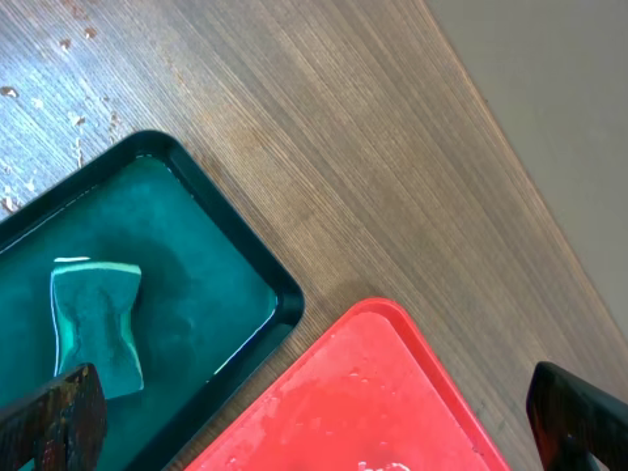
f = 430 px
- the green sponge @ (94,289) lateral side vs the fingertips: Left
- the black tray @ (149,144) lateral offset from the jaws: Left: 0.126 m
- TCP approach offset of the green sponge @ (94,289): 0.168 m
